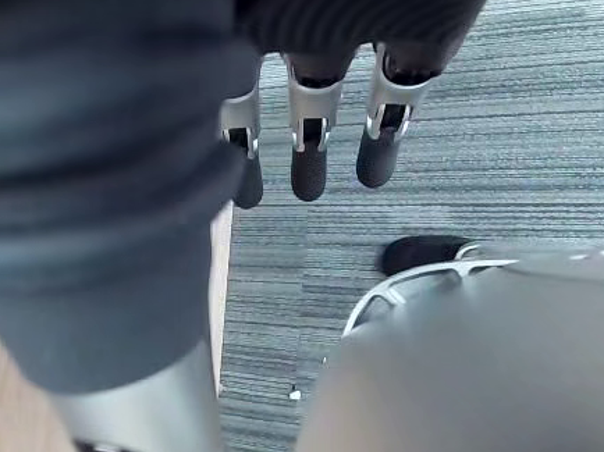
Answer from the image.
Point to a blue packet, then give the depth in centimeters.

not found

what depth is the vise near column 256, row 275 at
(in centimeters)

no vise in this image

Which has more distance from the camera: pixel column 121, row 319 or the carpet near column 542, row 102?

the carpet near column 542, row 102

